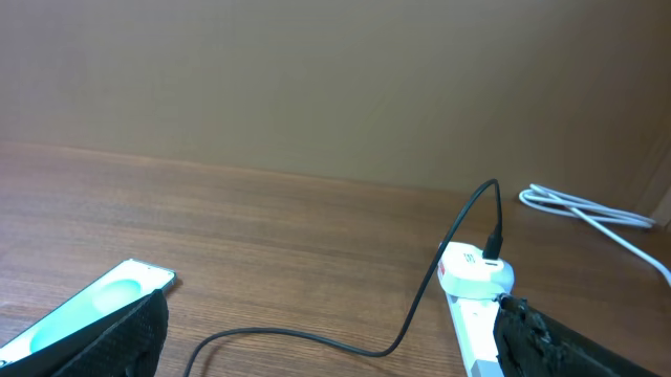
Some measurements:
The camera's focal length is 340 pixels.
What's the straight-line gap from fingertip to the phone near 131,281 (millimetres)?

approximately 328 millimetres

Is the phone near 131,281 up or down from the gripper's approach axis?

down

